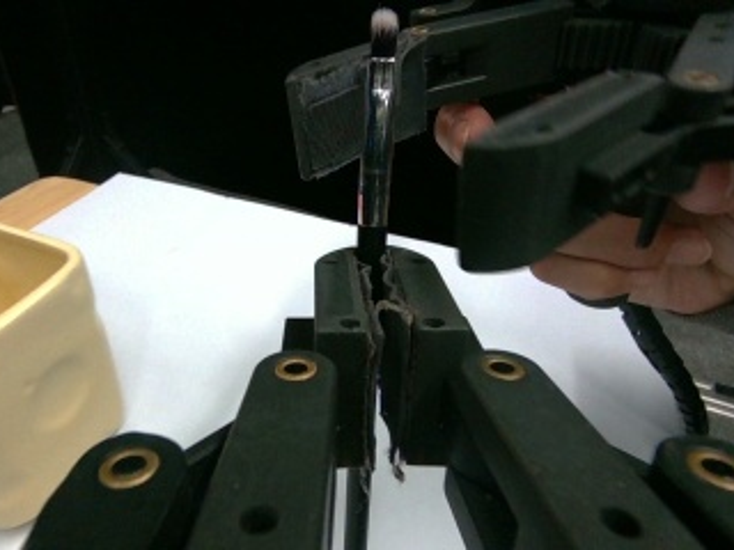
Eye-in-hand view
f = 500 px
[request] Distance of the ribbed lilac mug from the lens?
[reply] I don't see a ribbed lilac mug.
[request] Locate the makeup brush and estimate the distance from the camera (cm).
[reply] (375, 150), 9.2 centimetres
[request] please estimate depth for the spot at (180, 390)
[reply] 28.7 centimetres
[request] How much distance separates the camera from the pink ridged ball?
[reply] I don't see any pink ridged ball in this image.
